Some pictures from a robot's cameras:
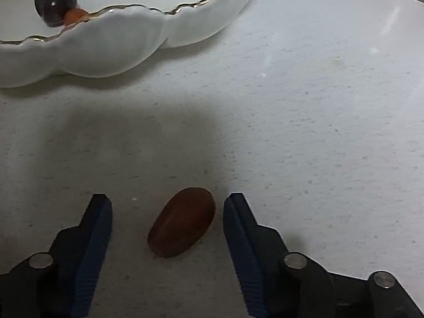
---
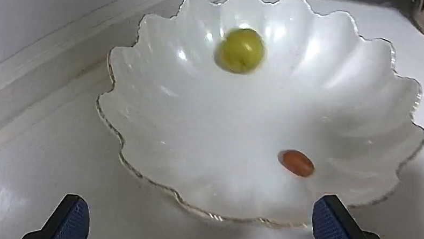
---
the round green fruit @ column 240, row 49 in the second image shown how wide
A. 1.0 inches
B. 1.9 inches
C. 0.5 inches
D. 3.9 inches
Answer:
B
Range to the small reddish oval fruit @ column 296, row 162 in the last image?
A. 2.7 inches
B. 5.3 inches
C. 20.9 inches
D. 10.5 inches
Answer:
D
